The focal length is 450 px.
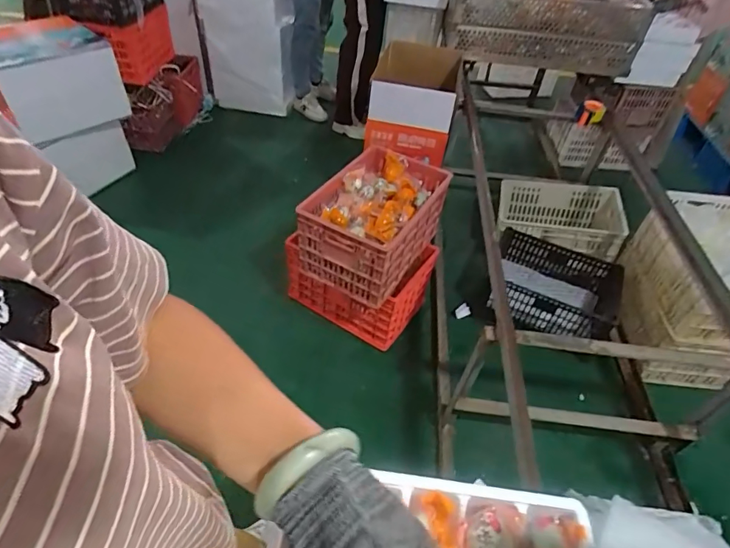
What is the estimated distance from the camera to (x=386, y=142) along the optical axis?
1.83m

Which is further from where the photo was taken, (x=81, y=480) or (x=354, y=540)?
(x=354, y=540)

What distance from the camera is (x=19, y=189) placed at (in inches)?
7.96

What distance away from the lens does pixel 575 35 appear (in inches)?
81.48

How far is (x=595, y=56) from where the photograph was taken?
81.10 inches

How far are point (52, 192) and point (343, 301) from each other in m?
1.40

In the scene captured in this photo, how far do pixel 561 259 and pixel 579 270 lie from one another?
0.273 feet

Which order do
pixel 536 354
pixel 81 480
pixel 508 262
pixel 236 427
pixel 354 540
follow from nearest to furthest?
pixel 81 480 → pixel 354 540 → pixel 236 427 → pixel 536 354 → pixel 508 262

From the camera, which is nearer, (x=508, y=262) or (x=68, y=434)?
(x=68, y=434)

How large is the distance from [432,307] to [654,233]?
2.738 ft

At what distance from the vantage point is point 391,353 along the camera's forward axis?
170.7 centimetres

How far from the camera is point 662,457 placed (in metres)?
1.42

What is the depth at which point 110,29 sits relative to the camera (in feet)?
7.20

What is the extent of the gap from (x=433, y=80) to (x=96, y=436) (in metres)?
2.37

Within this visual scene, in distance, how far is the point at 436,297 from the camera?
172.4cm

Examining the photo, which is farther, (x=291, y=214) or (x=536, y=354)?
(x=291, y=214)

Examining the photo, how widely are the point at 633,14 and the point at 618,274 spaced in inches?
47.45

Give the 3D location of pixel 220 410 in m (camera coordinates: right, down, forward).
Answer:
(-0.099, 0.094, 0.308)

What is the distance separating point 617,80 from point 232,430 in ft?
8.01

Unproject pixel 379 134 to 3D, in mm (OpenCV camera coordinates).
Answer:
(57, -563, 1828)

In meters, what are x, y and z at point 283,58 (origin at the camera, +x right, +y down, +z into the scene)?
(-0.482, -1.276, 2.666)

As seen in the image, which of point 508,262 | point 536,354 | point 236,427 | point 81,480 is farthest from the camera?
point 508,262

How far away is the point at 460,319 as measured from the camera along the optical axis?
70.99 inches
